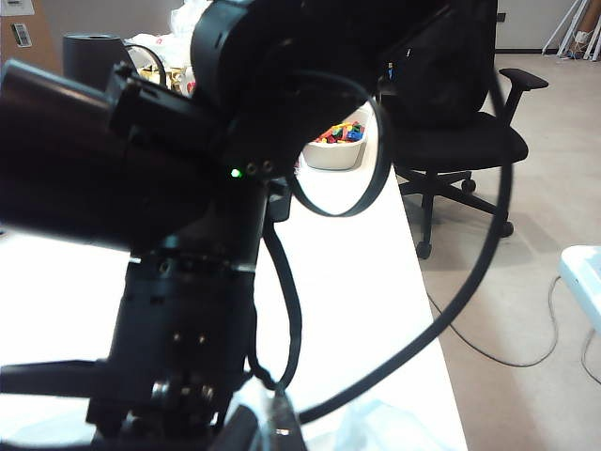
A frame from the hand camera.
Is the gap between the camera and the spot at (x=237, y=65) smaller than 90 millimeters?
no
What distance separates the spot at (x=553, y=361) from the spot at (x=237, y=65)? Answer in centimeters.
around 147.8 centimeters
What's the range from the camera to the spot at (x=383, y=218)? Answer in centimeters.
around 55.1 centimeters
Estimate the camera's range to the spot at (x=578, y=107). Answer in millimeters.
around 3388 millimeters
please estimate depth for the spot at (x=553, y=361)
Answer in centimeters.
around 132.0 centimeters
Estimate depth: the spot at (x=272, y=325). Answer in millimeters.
around 397 millimeters
